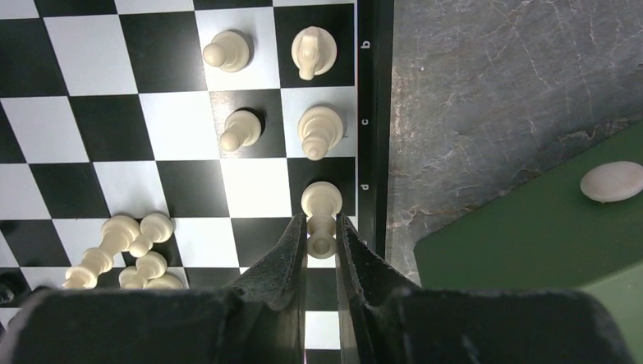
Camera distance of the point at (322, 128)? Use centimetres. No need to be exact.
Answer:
14 cm.
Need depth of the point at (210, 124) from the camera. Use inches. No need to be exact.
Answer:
6 in.
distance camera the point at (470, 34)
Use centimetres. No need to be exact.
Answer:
15 cm.
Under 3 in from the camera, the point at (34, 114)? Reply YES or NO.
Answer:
NO.
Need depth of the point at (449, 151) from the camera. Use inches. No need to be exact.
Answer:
7 in.
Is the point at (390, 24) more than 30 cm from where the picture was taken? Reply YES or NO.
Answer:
NO.
